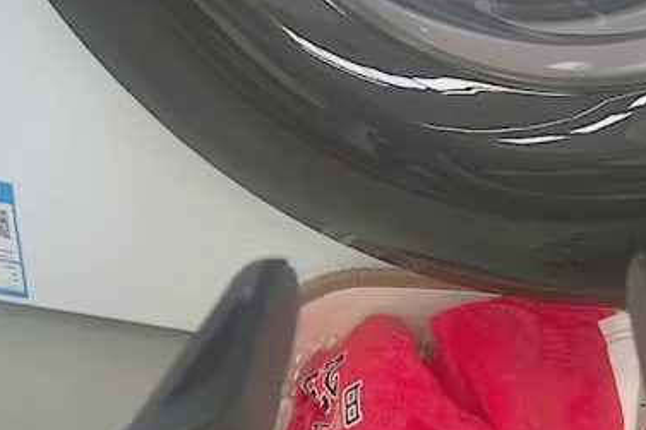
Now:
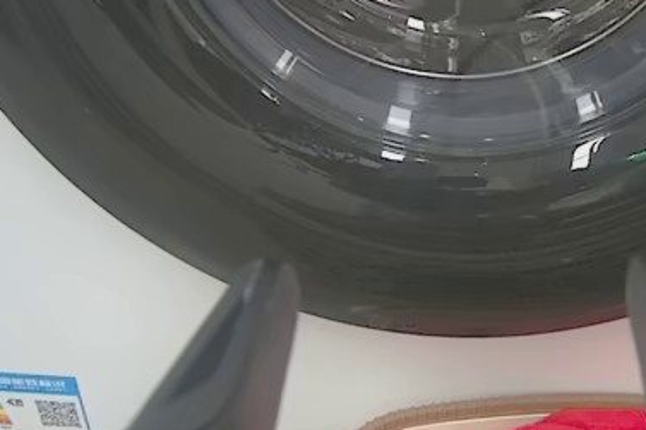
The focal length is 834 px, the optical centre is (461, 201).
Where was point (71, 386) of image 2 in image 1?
[5, 193]
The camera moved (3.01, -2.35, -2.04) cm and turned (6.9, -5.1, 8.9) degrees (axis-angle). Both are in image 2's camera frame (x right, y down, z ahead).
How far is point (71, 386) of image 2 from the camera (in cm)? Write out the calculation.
Match in image 1: (5, 193)
Lens distortion: small
With the camera's turn undone = (5, 193) rotated by (-6.9, 5.1, -8.9) degrees = (104, 355)
Parallax in x = 104 - 71 = 33 px
Pixels from centre = 104 - 461 = -357 px
Depth = (focal length * move right - pixels from centre * move ahead) / parallax = (834 * 3.01 - (-357) * (-2.04)) / 33 = (2510.34 - 728.28) / 33 = 1782.06 / 33 = 54.0 cm
